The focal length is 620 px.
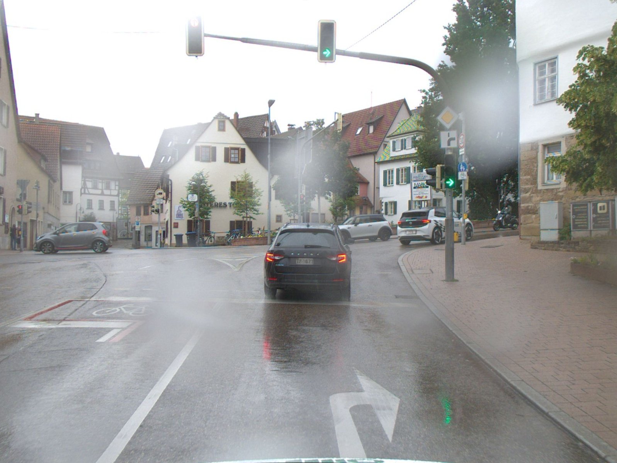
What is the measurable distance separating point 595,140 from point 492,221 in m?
29.6

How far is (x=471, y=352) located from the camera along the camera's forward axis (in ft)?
26.6

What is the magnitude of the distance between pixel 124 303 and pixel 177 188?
1684 inches

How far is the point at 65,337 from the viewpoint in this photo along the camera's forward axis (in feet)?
27.5

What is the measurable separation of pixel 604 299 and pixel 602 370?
5.07 m

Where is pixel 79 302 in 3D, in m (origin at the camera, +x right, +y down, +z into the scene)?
(-4.29, 1.27, 11.61)

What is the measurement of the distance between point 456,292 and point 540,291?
1.77 metres

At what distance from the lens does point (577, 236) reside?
73.0ft

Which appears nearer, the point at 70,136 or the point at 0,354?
the point at 0,354

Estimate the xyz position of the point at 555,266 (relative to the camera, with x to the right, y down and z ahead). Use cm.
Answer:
(677, 91, 1716)

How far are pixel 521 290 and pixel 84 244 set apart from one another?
76.0ft

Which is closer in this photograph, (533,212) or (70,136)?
(533,212)

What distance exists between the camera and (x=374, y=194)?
76.3 meters

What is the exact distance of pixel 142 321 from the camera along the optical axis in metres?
9.72

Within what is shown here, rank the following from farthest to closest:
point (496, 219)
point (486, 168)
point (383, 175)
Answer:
point (383, 175) > point (486, 168) > point (496, 219)

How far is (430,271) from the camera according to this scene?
58.5 ft

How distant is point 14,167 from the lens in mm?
44717

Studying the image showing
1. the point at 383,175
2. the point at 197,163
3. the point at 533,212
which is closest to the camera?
the point at 533,212

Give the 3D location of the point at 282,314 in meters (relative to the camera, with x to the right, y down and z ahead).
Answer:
(-0.48, 1.46, 11.44)

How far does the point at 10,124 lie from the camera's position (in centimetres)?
4340

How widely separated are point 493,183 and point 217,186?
906 inches

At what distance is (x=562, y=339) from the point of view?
8367 millimetres

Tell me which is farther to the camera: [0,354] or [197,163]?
[197,163]
